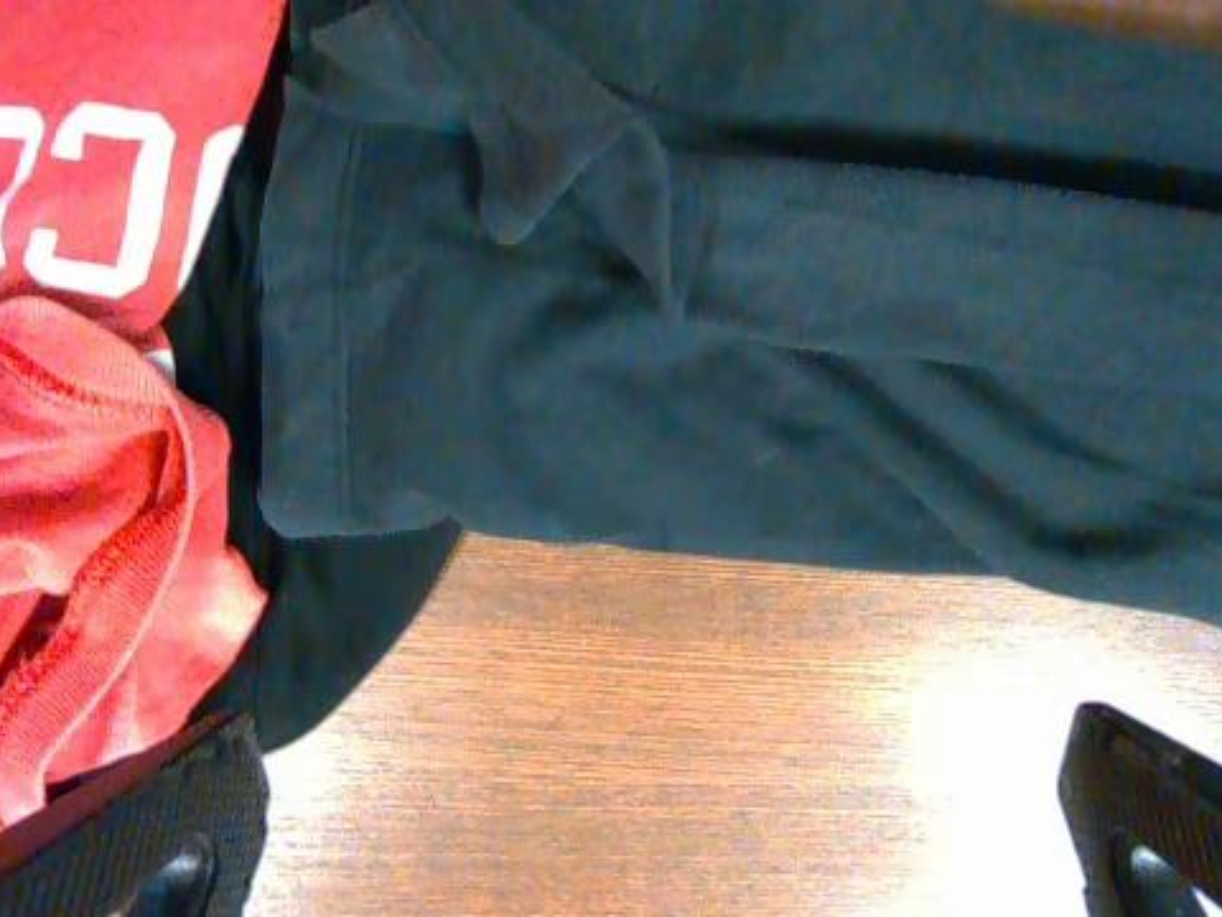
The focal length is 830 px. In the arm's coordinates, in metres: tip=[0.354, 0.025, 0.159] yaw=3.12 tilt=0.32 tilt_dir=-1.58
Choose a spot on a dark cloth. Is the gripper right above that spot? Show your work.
Dark cloth: pixel (953, 289)
Going straight down, the gripper lands at: (669, 501)
Gap right in the picture ~ 0.078 m
Gap up in the picture ~ 0.063 m
Picture right, in the arm's axes = (cos(yaw), sin(yaw)) = (cos(3.12), sin(3.12)) = (-1.000, 0.022)
Picture up, in the arm's axes = (-sin(yaw), cos(yaw)) = (-0.022, -1.000)
Move = gap right * picture right + gap up * picture up = 0.078 * (-1.000, 0.022) + 0.063 * (-0.022, -1.000) = (-0.079, -0.061) m
Goal = tip + move = (0.354, 0.025) + (-0.079, -0.061) = (0.275, -0.036) m
Length of the move = sqrt((-0.079)**2 + (-0.061)**2) = 0.100 m
Lined up (within 0.02 m)? 0.100 >= 0.02, so no
